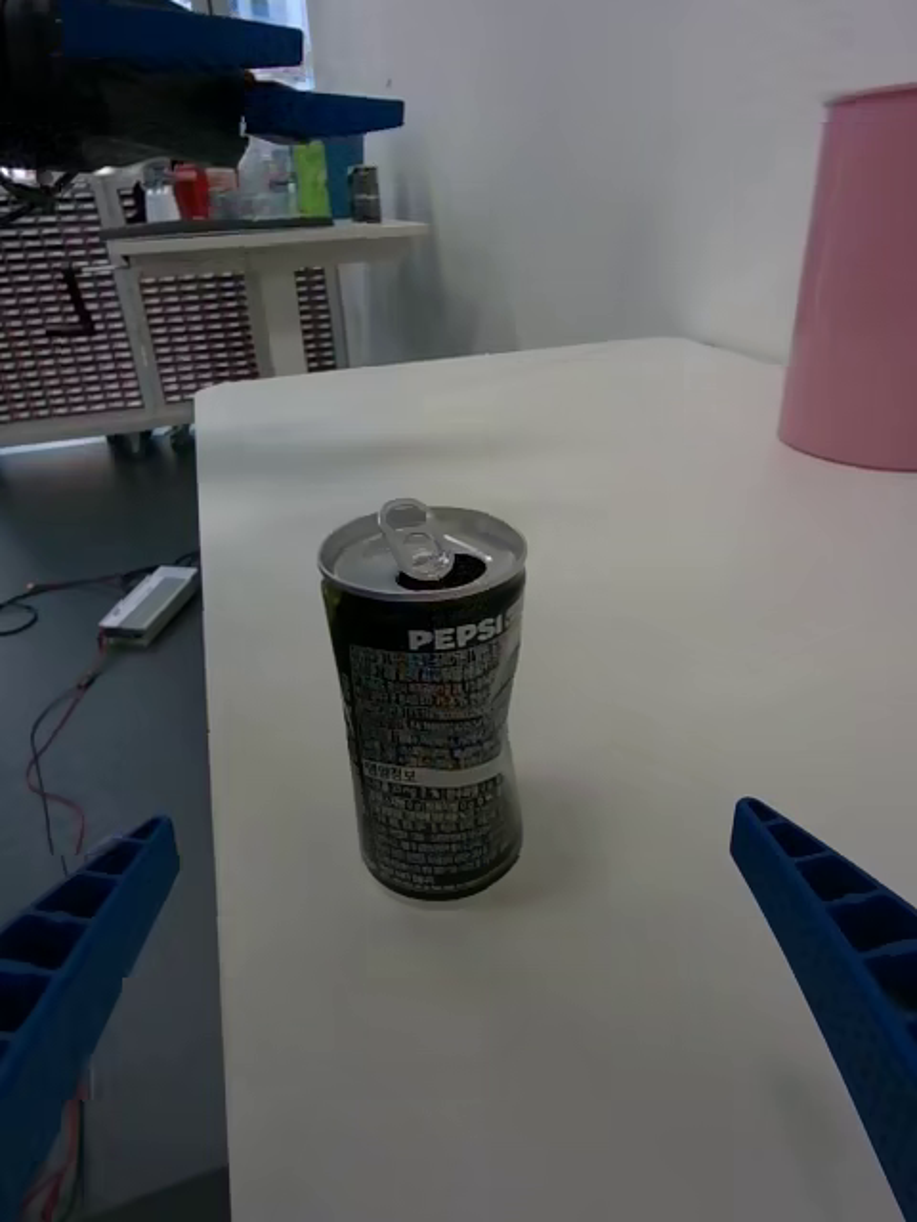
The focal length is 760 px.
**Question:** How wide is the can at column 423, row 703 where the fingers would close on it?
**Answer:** About 4.2 centimetres

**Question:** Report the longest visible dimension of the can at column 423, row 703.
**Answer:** About 11.2 centimetres

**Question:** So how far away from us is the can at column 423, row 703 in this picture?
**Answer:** About 18.0 centimetres

